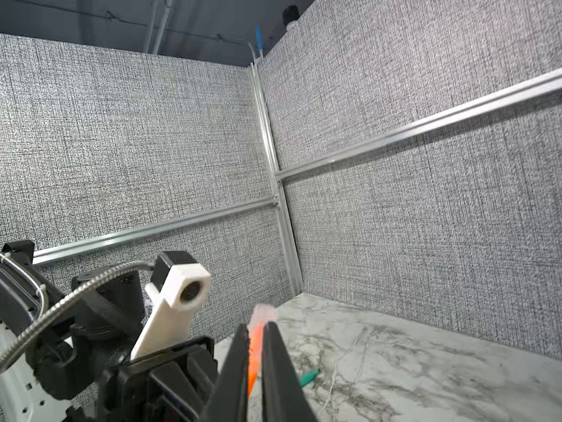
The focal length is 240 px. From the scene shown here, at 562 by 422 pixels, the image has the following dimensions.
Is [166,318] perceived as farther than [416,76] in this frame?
No

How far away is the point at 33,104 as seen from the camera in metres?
0.550

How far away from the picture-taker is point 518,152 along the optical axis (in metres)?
0.513

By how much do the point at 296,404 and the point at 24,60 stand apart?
927 mm

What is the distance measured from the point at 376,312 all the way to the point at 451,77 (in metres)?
0.599

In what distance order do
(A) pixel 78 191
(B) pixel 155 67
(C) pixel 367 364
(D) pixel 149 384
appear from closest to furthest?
1. (D) pixel 149 384
2. (C) pixel 367 364
3. (A) pixel 78 191
4. (B) pixel 155 67

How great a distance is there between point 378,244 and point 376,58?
0.502 metres

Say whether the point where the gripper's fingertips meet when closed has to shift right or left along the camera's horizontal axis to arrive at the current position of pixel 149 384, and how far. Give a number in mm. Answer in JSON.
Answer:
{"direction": "left", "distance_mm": 91}

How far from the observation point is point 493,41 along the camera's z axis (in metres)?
0.498

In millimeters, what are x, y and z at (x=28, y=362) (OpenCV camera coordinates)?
(-308, 172, 262)

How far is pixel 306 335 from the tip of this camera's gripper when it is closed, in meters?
0.669

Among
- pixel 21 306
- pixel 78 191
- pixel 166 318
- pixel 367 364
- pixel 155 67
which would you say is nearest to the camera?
pixel 166 318

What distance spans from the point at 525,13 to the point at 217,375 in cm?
71.0

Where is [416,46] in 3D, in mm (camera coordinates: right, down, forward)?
(320, -367, 587)

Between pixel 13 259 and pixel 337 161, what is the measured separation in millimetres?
806

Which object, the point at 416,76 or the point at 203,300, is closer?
the point at 203,300

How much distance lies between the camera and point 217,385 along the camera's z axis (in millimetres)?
65

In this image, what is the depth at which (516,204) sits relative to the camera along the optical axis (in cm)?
53.4

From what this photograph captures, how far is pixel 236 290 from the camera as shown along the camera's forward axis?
886mm

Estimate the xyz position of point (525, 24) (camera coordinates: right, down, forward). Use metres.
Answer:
(0.440, -0.314, 0.464)

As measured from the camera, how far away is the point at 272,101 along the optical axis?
0.983 meters

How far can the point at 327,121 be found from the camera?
2.666ft

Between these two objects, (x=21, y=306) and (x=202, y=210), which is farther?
(x=202, y=210)

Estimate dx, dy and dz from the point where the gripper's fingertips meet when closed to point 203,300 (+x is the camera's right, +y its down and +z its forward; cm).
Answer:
(-6.1, 2.6, 10.9)

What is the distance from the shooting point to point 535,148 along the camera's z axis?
1.632ft

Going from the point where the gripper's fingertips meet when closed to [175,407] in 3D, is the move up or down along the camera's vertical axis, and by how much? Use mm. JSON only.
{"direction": "down", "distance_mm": 85}

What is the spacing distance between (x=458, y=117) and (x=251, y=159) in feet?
2.180
